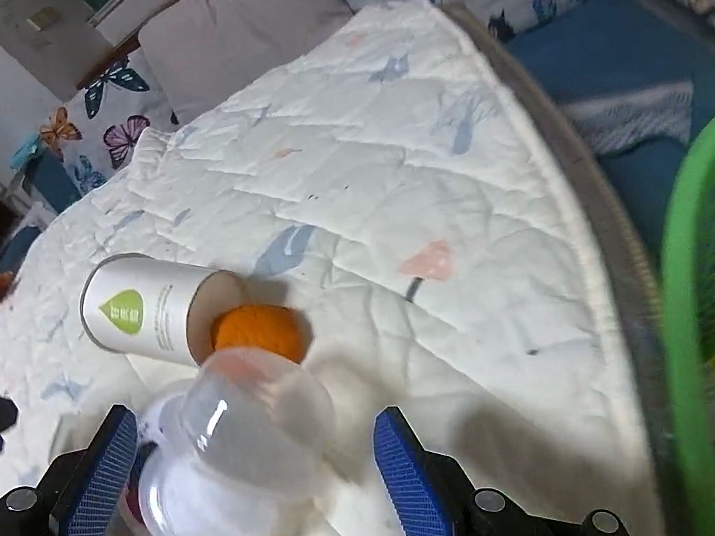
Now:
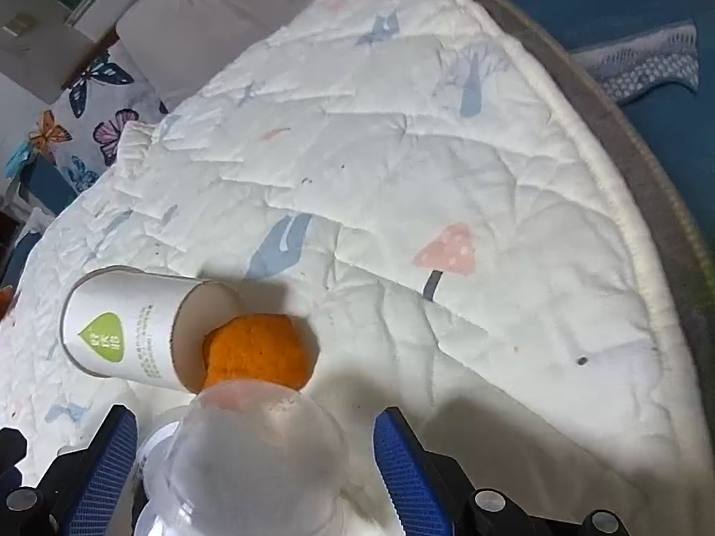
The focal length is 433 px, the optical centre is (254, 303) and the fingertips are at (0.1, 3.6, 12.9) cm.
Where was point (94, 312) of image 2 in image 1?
[117, 288]
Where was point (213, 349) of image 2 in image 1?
[222, 328]
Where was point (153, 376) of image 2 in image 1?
[166, 348]
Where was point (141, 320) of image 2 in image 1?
[162, 297]
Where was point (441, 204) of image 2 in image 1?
[427, 224]
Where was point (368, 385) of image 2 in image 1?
[353, 366]
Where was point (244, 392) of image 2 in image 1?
[249, 358]
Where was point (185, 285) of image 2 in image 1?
[201, 272]
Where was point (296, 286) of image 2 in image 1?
[296, 284]
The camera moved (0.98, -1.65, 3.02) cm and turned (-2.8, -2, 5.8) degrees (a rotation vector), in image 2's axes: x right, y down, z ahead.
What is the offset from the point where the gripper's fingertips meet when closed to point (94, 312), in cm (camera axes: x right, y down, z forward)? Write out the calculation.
Same point in image 1: (117, 288)
Lens distortion: small
With the camera's turn undone = (117, 288) rotated by (2.8, 2, -5.8) degrees = (131, 280)
Shift in x = 131 - 94 = 37 px
Pixels from centre = 131 - 254 = -123 px
Depth = (focal length * move right - pixels from centre * move ahead) / shift = (433 * 0.98 - (-123) * 3.02) / 37 = (424.34 - (-371.46)) / 37 = 795.8 / 37 = 21.5 cm
Right of the camera ~ -8.4 cm
Down from the camera ~ 0.5 cm
From the fingertips = (right, down, depth) - fingertips = (-8.4, 0.5, 21.5) - (0.1, 3.6, 12.9) = (-8.5, -3.1, 8.6) cm
If I closed now, would that point be between the fingertips? no
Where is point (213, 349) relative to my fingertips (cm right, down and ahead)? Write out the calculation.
Same point in image 1: (222, 328)
Lens distortion: small
With the camera's turn undone = (222, 328) rotated by (2.8, 2, -5.8) degrees = (239, 309)
Shift in y = 309 - 349 = -40 px
Pixels from centre = 309 - 303 = 6 px
Depth = (focal length * move down - pixels from centre * move ahead) / shift = (433 * (-1.65) - 6 * 3.02) / (-40) = (-714.45 - 18.12) / (-40) = -732.57 / (-40) = 18.3 cm
Right of the camera = (x - centre x) * depth / focal length = (213 - 254) * 18.3 / 433 = -1.7 cm
Down from the camera = (y - centre y) * depth / focal length = (349 - 303) * 18.3 / 433 = 1.9 cm
From the fingertips = (right, down, depth) - fingertips = (-1.7, 1.9, 18.3) - (0.1, 3.6, 12.9) = (-1.8, -1.7, 5.4) cm
If I closed now, would that point be between the fingertips? no
